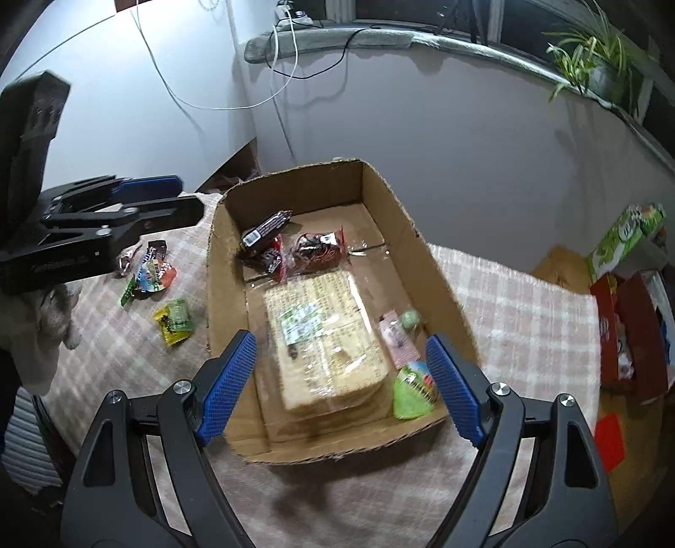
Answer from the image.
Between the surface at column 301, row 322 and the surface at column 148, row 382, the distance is 7.3 in.
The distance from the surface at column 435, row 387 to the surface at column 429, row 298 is 2.8 in.
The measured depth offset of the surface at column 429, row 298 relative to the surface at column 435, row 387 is 1.2 in.
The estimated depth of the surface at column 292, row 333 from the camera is 7.4 in.
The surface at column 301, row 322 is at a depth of 7.6 in.
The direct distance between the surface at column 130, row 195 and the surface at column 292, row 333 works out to 6.4 in.
